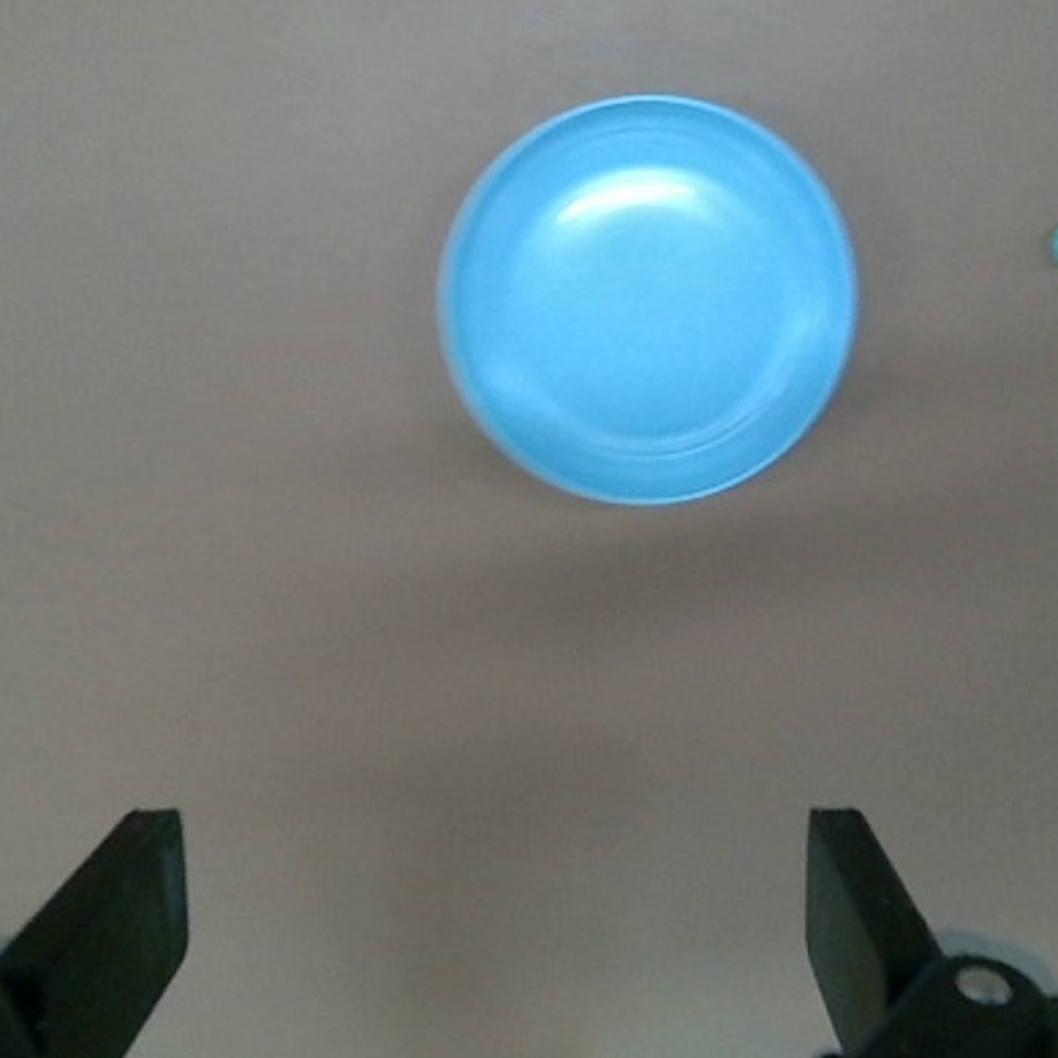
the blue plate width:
0.20 meters
